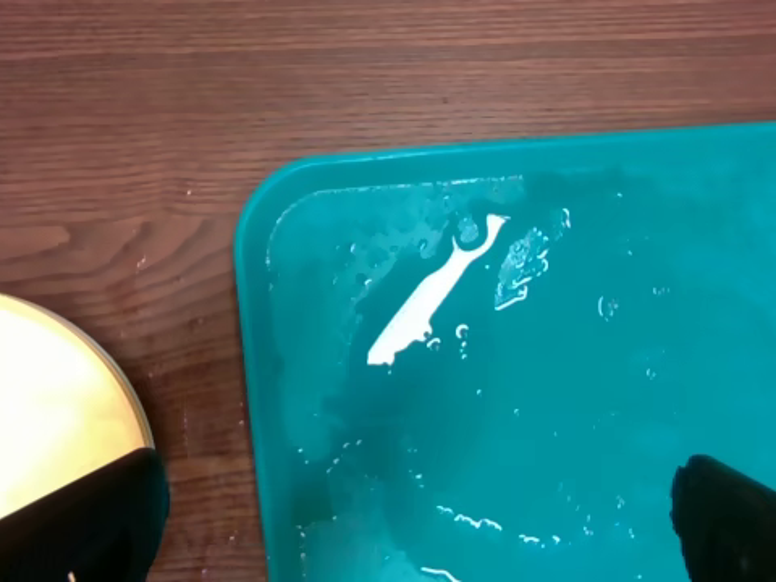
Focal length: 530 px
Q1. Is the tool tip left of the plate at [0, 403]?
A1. no

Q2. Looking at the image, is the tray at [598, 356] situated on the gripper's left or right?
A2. right

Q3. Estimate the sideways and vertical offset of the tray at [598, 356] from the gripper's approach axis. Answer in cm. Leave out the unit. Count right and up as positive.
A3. [10.0, -9.1]

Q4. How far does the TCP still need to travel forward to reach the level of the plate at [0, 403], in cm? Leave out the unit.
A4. 12.9

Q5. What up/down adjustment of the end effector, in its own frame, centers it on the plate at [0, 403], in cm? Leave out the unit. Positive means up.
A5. -8.5

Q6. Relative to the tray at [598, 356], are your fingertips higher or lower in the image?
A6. lower

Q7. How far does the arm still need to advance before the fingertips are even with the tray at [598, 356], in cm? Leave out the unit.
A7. 18.1

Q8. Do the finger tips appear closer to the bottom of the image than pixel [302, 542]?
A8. no

